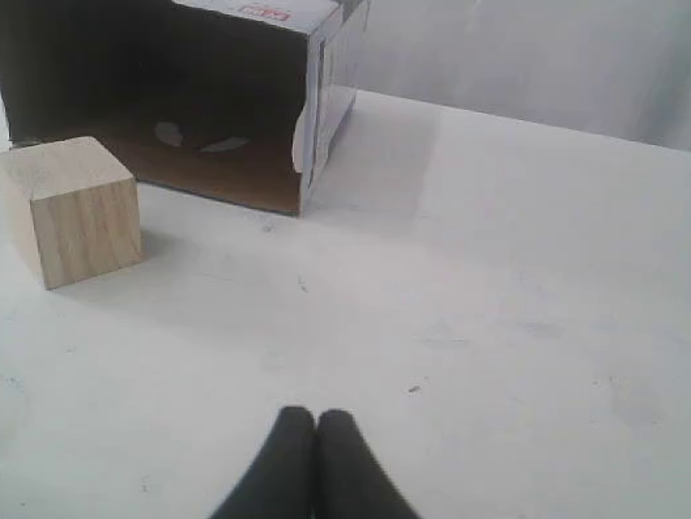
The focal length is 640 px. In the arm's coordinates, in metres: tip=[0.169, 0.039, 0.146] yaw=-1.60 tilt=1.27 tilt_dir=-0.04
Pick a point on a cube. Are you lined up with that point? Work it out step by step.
Cube: at (69, 192)
Spot straight below the gripper: below the picture
Offset right in the picture ~ -0.126 m
Offset up in the picture ~ 0.232 m
Picture right, in the arm's axes = (cos(yaw), sin(yaw)) = (cos(-1.60), sin(-1.60)) = (-0.029, -1.000)
Picture up, in the arm's axes = (-sin(yaw), cos(yaw)) = (1.000, -0.029)
Move = offset right * picture right + offset up * picture up = -0.126 * (-0.029, -1.000) + 0.232 * (1.000, -0.029) = (0.236, 0.119) m
Target = tip + move = (0.169, 0.039) + (0.236, 0.119) = (0.405, 0.158) m
Length of the move = sqrt(0.236**2 + 0.119**2) = 0.264 m
Lined up (within 0.02 m)? 0.264 >= 0.02, so no
